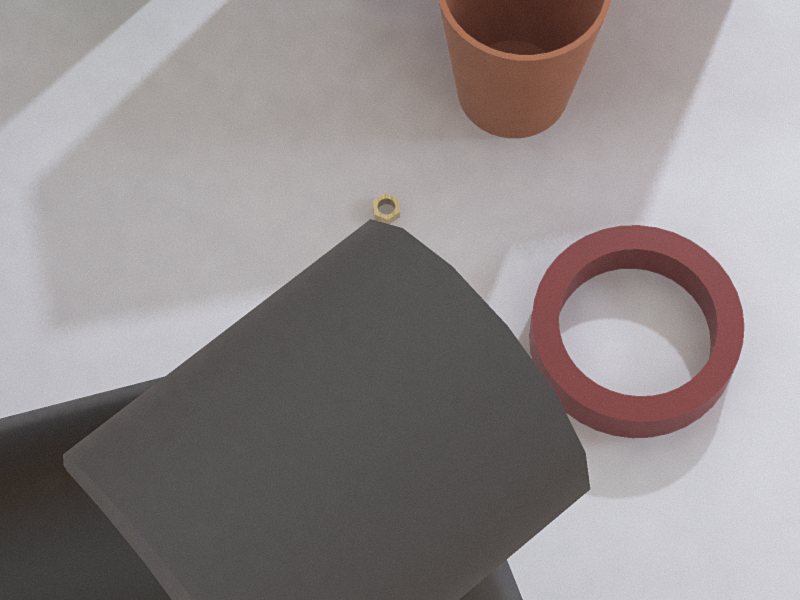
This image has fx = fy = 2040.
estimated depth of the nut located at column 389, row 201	102.4cm.
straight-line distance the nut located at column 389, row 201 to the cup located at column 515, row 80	10.0cm.
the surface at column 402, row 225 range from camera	102.3cm.
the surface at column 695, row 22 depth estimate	106.8cm.
